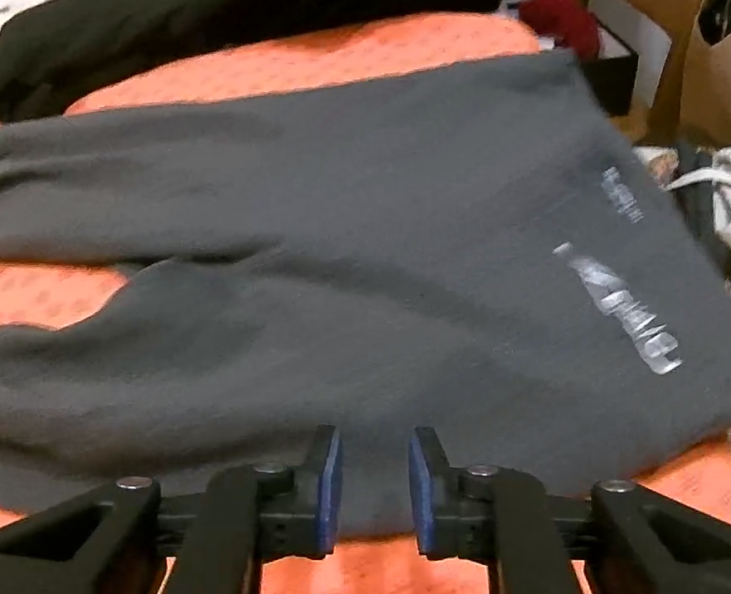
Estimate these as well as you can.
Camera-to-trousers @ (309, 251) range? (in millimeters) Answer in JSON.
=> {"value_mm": 310}
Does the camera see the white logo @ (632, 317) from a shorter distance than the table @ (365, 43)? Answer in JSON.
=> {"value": true}
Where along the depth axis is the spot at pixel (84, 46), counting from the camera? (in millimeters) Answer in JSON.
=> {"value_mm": 481}
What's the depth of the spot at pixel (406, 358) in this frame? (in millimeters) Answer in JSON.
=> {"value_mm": 264}
